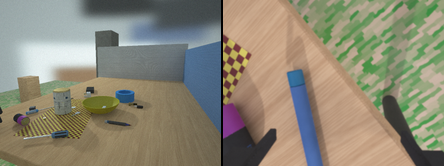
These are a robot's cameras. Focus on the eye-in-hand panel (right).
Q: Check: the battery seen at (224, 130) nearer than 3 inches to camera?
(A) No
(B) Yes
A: (A)
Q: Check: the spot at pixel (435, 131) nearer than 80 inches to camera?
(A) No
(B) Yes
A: (B)
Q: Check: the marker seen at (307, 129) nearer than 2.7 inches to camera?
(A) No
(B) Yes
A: (A)
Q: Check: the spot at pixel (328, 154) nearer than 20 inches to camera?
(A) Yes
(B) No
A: (A)
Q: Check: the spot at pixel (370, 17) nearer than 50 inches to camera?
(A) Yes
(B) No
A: (A)
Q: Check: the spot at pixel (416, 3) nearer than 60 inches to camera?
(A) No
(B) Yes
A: (B)
